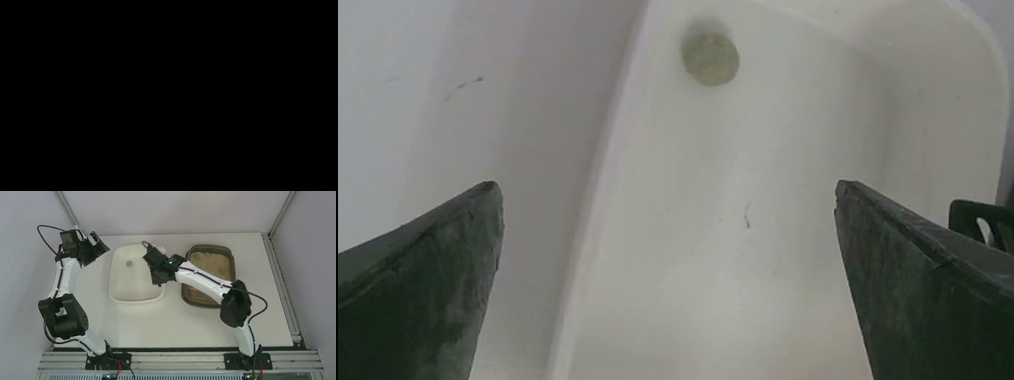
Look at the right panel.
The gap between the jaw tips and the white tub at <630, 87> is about 0.130m.
